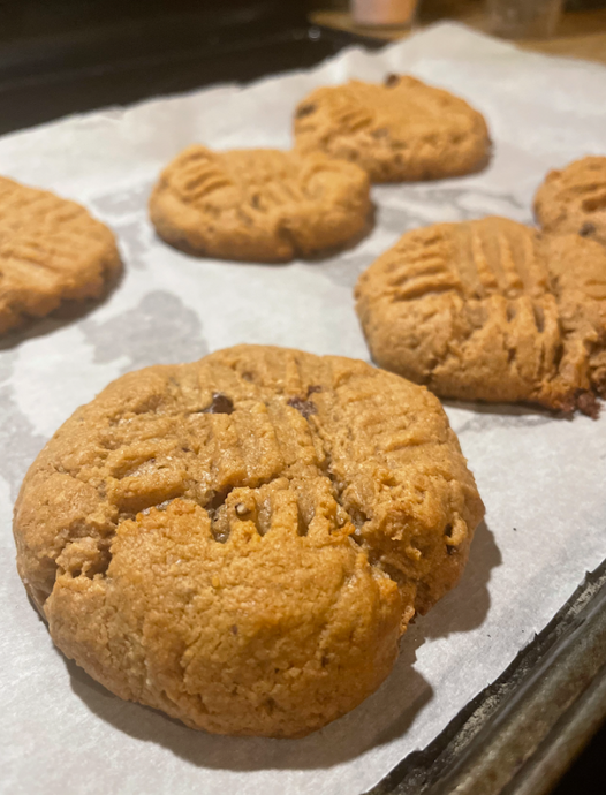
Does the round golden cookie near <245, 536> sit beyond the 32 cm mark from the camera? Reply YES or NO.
NO.
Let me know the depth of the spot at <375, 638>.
Approximately 13.5 cm.
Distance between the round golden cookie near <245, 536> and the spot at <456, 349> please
Straight line: 7.0 cm.
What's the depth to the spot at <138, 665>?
13.4 cm, roughly.
